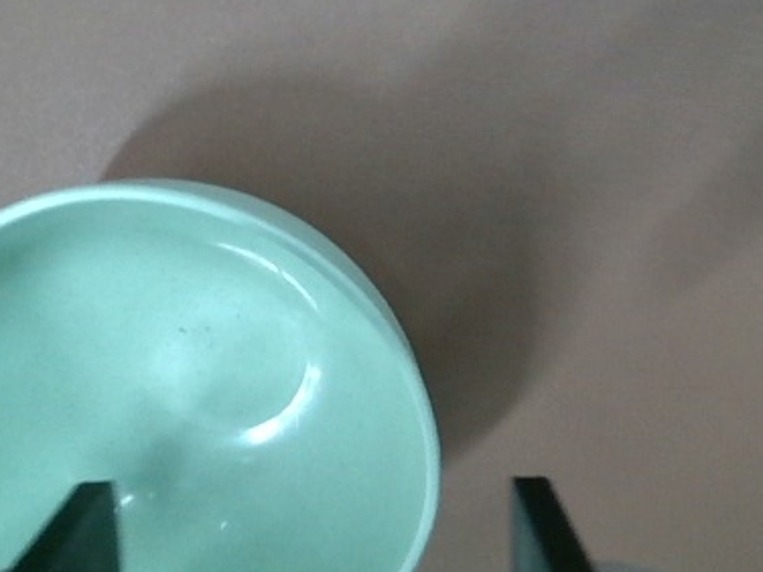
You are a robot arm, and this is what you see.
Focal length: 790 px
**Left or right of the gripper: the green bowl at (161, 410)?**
left

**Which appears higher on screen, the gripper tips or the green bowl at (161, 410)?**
the green bowl at (161, 410)

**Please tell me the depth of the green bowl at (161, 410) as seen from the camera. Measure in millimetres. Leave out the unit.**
223

